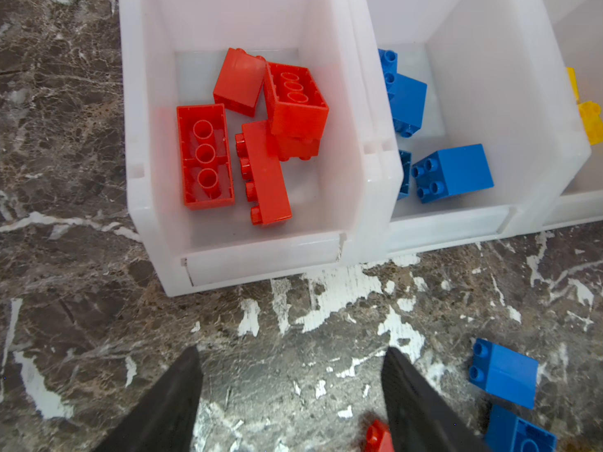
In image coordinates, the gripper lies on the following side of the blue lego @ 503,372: left.
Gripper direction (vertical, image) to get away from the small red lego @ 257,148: down.
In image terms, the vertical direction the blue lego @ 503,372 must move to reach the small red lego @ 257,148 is up.
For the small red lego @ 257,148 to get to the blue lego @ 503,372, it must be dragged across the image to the right.
